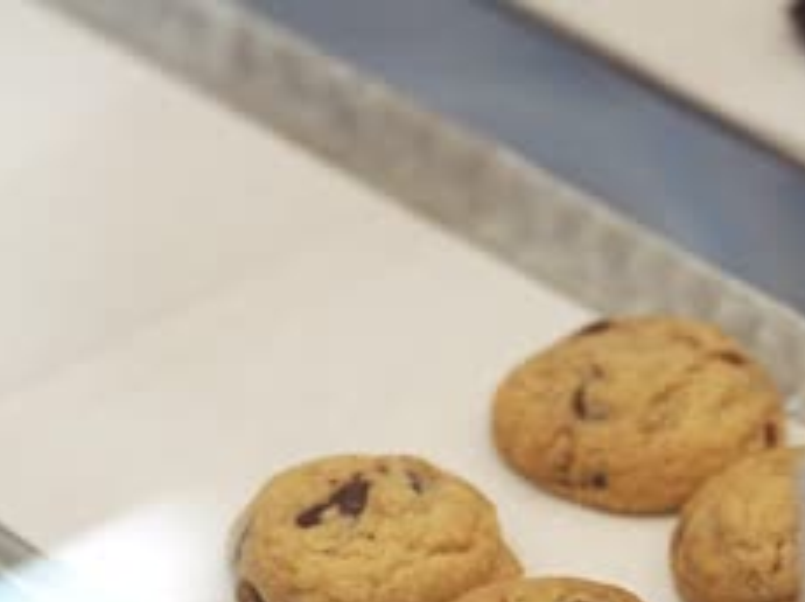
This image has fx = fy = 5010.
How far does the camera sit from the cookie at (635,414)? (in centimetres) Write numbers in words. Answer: One hundred twenty-two centimetres.
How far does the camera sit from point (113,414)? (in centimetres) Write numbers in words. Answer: One hundred twenty-six centimetres.
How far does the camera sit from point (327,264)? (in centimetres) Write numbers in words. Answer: One hundred thirty-two centimetres.
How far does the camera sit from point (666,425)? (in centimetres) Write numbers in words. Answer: One hundred twenty-one centimetres.
